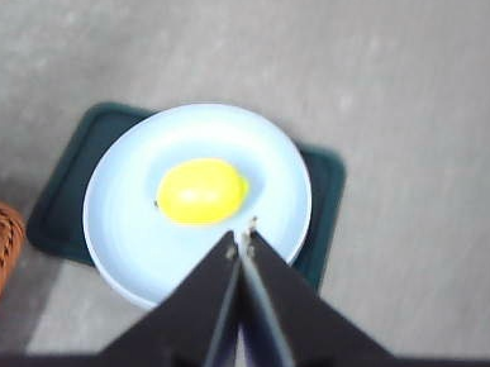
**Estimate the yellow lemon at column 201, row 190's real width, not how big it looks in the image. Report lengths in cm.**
5.5 centimetres

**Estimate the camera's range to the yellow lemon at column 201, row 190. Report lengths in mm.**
477 millimetres

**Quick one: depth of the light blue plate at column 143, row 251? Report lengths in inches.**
19.9 inches

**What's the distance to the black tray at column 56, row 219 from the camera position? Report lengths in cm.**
53.2 centimetres

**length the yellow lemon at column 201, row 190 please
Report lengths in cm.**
7.7 centimetres

